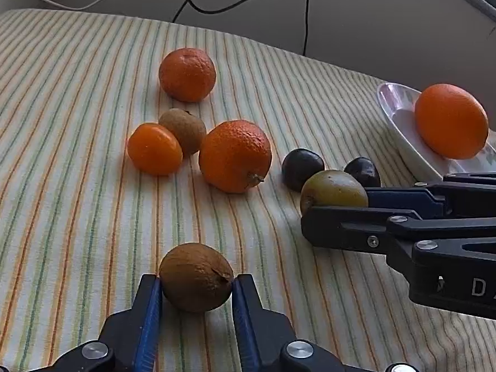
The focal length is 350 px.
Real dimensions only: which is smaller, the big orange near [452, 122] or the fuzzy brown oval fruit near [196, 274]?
the fuzzy brown oval fruit
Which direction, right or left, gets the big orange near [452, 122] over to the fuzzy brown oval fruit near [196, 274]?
left
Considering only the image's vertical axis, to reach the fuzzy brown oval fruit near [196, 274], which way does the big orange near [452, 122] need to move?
down
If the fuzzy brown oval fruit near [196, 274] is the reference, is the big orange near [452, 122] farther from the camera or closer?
farther
